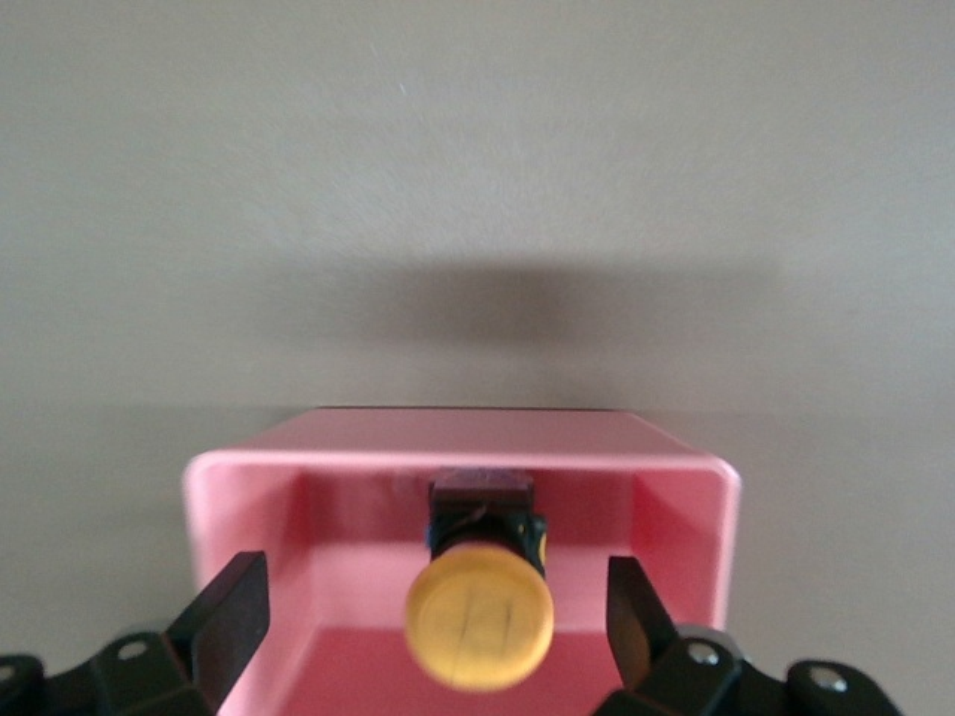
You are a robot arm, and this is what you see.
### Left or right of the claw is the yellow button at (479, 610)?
Right

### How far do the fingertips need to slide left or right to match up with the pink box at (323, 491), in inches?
Left 2.0 in

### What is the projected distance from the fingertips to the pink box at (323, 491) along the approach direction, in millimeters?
62 mm

